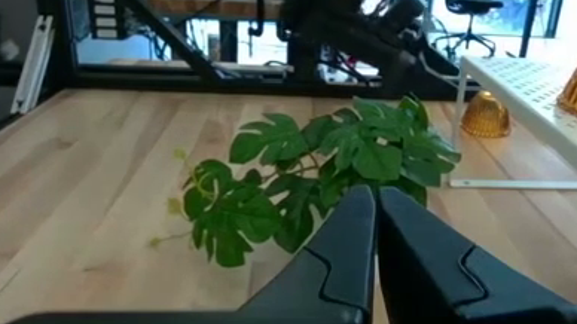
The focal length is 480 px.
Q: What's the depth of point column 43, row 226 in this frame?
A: about 16.7 in
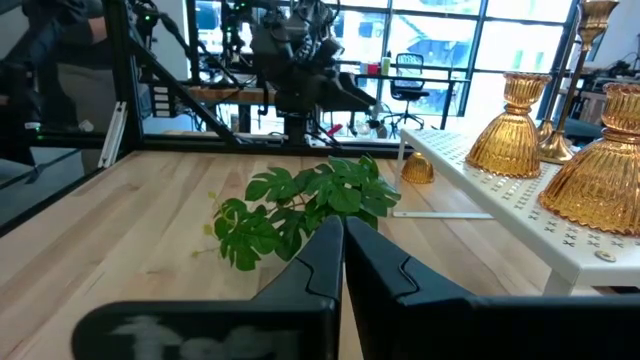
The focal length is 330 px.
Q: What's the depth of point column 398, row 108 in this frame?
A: about 135.9 in
